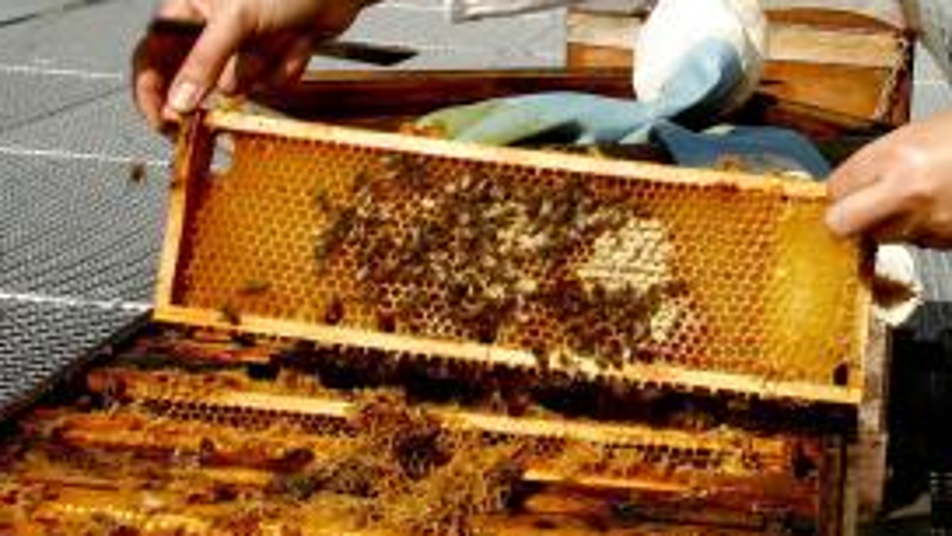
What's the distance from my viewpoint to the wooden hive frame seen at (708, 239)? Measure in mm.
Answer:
1979 mm.
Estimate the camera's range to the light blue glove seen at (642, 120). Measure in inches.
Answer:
Maybe 91 in.
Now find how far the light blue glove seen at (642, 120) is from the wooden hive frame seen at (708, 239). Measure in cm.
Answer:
34 cm
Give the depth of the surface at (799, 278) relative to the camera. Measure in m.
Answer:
That's 1.95 m.
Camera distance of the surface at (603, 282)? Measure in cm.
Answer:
Depth: 199 cm.
